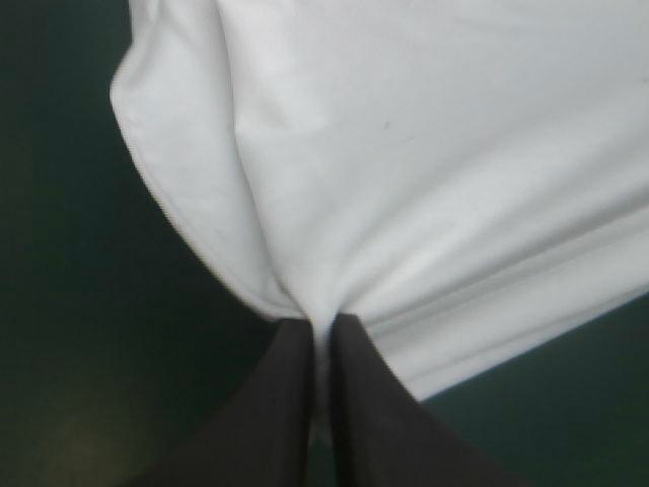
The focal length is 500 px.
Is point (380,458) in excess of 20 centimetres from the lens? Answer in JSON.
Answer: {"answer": false}
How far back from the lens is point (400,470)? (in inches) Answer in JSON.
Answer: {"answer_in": 2.4}
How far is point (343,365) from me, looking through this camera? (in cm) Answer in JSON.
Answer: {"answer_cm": 9.3}
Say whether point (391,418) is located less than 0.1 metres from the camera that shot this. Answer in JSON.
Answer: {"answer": true}
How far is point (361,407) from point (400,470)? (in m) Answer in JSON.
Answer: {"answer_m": 0.017}
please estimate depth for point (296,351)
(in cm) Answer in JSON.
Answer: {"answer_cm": 9.7}
